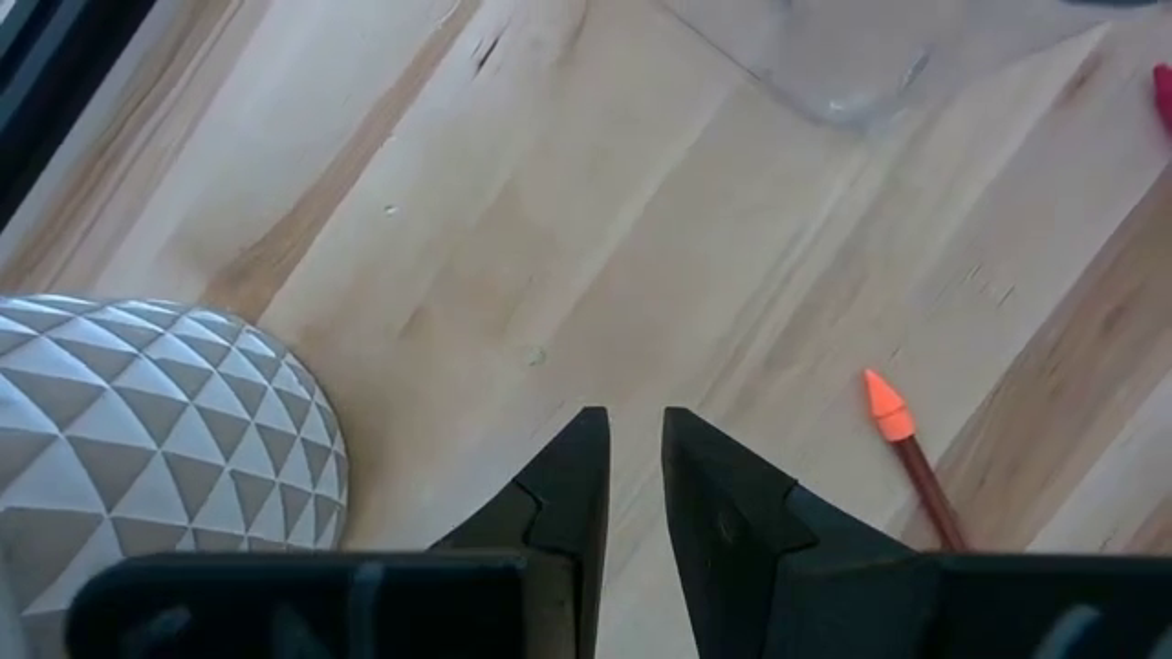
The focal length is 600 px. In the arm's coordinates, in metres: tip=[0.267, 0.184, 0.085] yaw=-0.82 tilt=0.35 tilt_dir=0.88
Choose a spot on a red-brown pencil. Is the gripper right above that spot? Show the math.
Red-brown pencil: pixel (892, 418)
Spot straight below the gripper: (633, 389)
Gap right in the image ≈ 0.085 m
Gap up in the image ≈ -0.008 m
Image right, in the arm's axes = (cos(yaw), sin(yaw)) = (cos(-0.82), sin(-0.82)) = (0.682, -0.731)
Image up, in the arm's axes = (-sin(yaw), cos(yaw)) = (0.731, 0.682)
Move = gap right · image right + gap up · image up = 0.085 · (0.682, -0.731) + (-0.008) · (0.731, 0.682) = (0.052, -0.068) m
Target = tip + move = (0.267, 0.184) + (0.052, -0.068) = (0.319, 0.116) m
Distance to move = √(0.052² + (-0.068)²) = 0.086 m
Lined up (within 0.02 m)? 0.086 ≥ 0.02, so no
